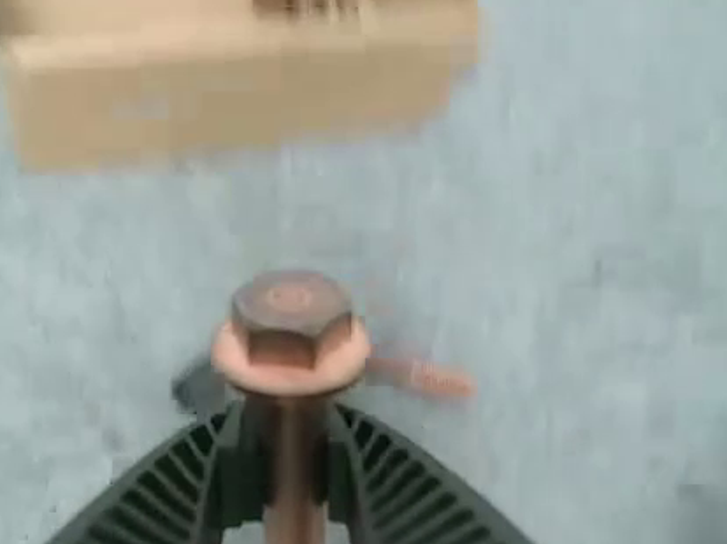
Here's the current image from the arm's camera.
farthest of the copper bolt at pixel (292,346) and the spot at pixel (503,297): the spot at pixel (503,297)
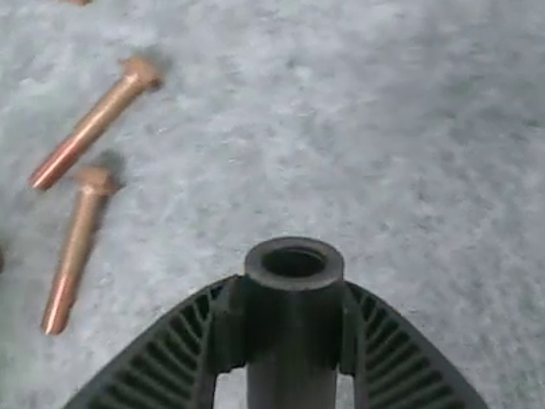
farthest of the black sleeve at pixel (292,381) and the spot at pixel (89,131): the spot at pixel (89,131)
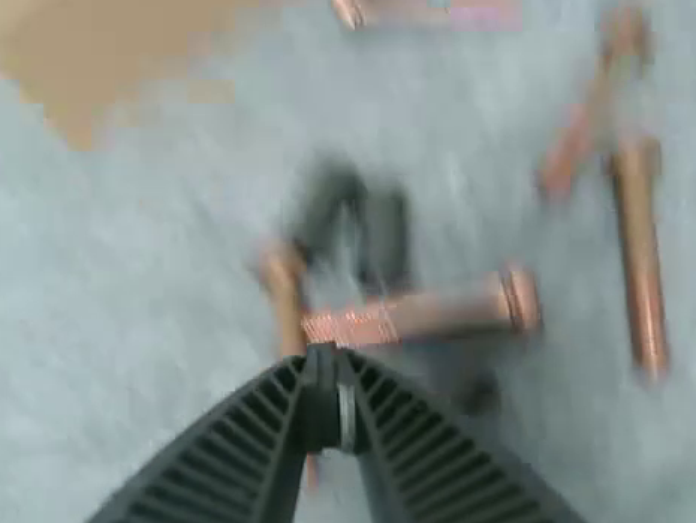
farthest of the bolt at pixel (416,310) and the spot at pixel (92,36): the spot at pixel (92,36)
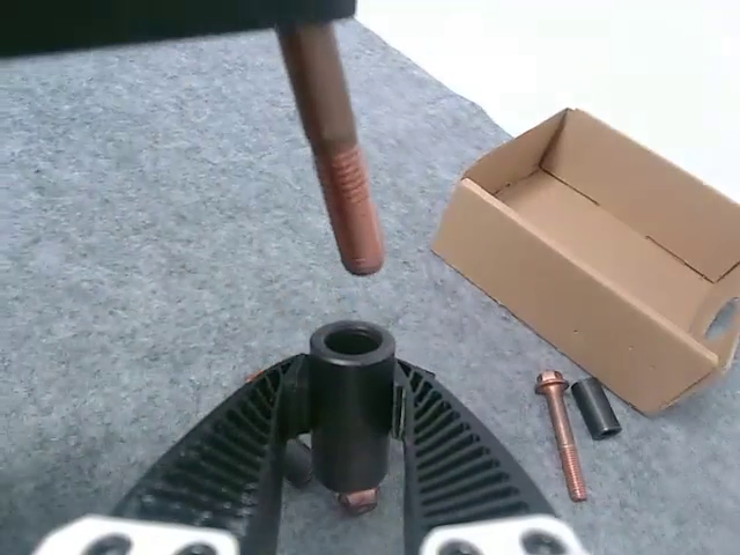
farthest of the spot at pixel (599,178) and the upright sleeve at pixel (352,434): the spot at pixel (599,178)
